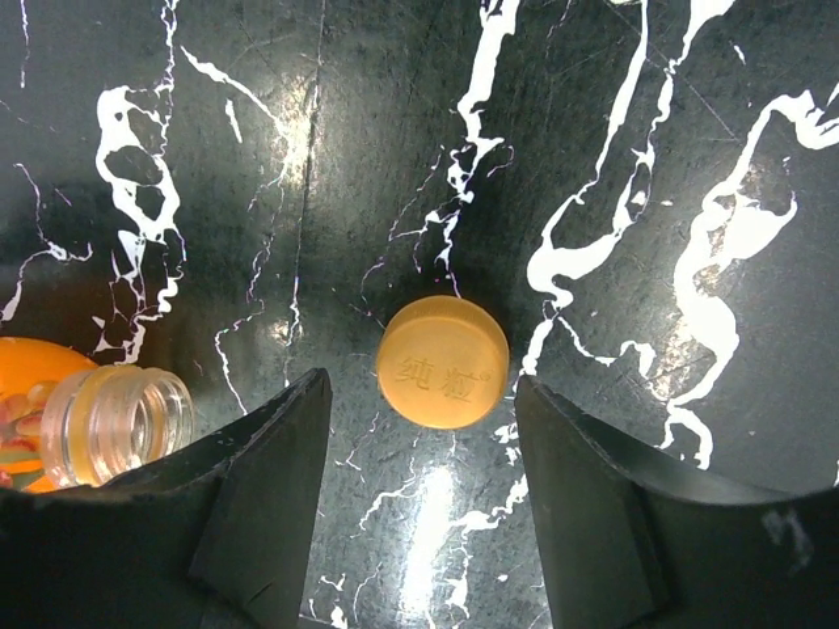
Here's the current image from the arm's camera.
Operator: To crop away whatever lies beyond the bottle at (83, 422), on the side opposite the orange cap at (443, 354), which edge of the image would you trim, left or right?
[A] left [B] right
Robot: A
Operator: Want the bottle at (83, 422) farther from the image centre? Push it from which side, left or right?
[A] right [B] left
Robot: A
